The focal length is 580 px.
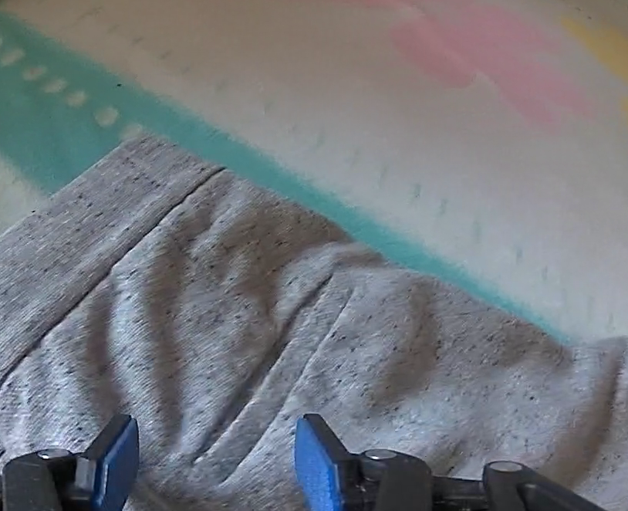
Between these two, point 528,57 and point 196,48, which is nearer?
point 196,48

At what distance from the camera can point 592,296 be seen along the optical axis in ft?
0.953

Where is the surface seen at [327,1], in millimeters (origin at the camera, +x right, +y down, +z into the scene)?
(14, -174, 373)

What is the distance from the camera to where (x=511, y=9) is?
490 millimetres

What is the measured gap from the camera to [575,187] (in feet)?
1.123

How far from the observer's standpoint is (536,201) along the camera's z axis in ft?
1.049

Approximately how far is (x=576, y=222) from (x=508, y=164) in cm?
5.3

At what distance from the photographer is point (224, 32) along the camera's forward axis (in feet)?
1.025

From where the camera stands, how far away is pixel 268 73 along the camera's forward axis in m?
0.301

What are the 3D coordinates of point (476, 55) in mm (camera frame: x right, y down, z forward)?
(122, -146, 399)

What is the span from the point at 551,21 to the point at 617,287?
0.330 metres

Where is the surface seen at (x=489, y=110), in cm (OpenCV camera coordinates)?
(11.6, -9.4, 35.8)

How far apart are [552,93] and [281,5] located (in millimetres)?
214

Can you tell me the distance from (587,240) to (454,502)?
0.266 m

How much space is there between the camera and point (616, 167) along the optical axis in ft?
1.248

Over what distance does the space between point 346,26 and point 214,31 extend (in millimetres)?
94

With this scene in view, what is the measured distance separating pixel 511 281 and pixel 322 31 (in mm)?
189

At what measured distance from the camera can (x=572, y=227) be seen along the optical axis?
0.317 metres

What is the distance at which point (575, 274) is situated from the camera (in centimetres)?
29.5

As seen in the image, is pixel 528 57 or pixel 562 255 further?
pixel 528 57
